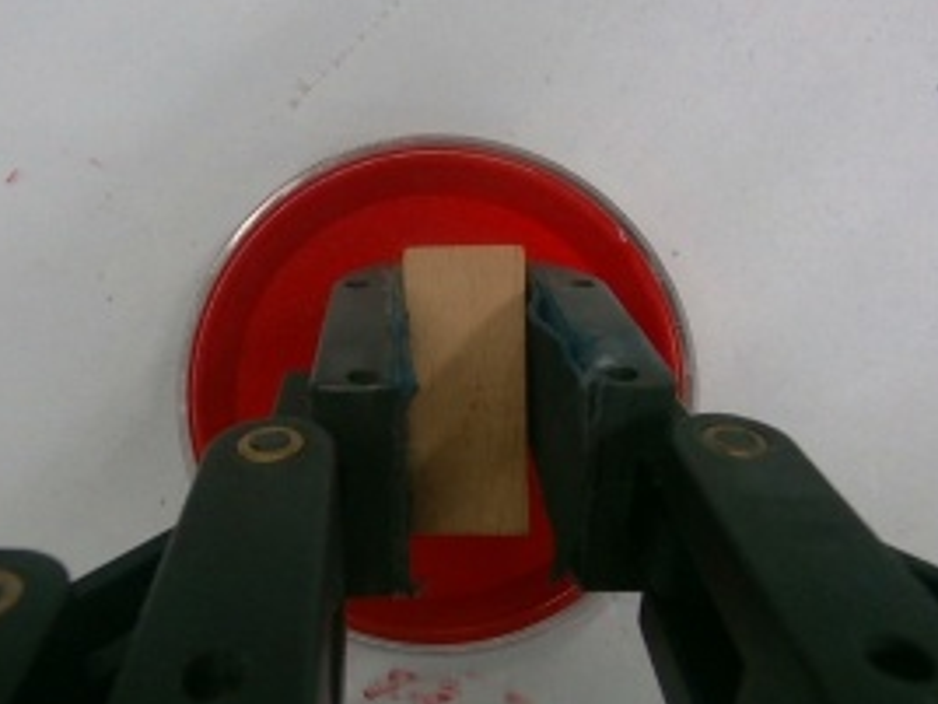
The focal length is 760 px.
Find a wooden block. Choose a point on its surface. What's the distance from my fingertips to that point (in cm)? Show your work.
Where the fingertips would meet: pixel (457, 345), depth ≈ 10.8 cm
Wooden block: pixel (463, 281), depth ≈ 10.1 cm
Forward = object depth - fingertip depth = 10.1 - 10.8 = -0.7 cm
Right of the fingertips ≈ 0.1 cm
Down from the fingertips ≈ -0.8 cm
Total distance = sqrt(forward^2 + right^2 + down^2) = sqrt((-0.7)^2 + 0.1^2 + (-0.8)^2) = 1.1 cm
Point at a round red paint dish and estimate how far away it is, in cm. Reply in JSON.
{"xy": [414, 194], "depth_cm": 12.1}
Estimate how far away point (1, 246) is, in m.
0.137
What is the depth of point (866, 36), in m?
0.128
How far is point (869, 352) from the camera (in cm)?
12.7
